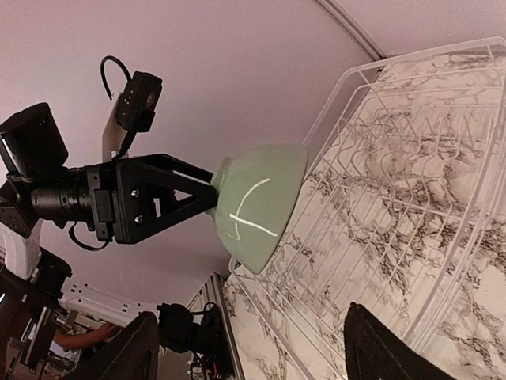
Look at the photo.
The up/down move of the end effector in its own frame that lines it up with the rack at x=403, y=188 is 7.0 cm down.
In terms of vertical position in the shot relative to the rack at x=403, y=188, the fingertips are further down.
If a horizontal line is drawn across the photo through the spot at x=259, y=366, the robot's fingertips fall above it.
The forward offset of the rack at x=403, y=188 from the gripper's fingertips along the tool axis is 26.0 cm.
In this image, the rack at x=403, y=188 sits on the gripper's right.
